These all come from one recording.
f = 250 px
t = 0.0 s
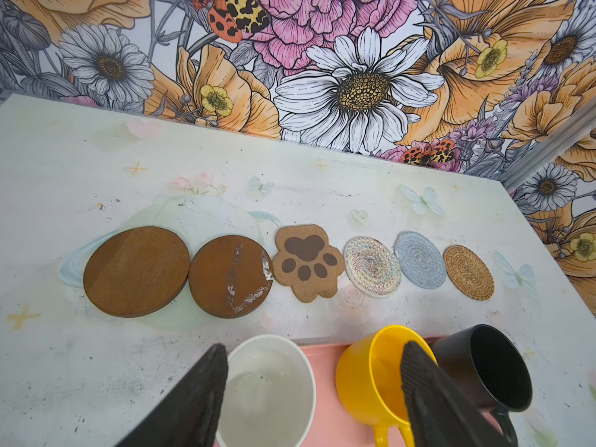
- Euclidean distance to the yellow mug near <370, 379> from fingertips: 17.2 centimeters.
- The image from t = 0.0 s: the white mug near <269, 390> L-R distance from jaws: 5.0 centimeters to the left.
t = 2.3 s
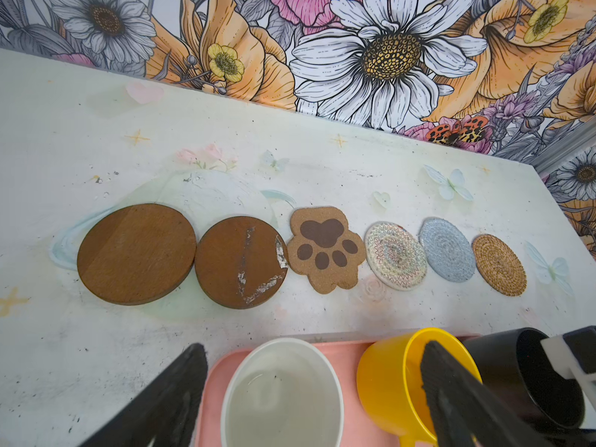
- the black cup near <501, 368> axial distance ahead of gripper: 9.7 centimeters.
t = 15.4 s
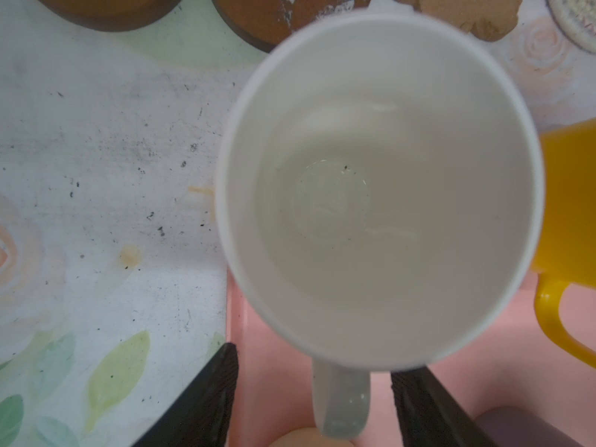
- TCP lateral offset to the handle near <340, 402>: 0.8 centimeters to the right.
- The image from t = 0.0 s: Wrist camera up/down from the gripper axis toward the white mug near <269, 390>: Down.
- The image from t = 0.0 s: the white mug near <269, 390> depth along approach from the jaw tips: 10.9 centimeters.
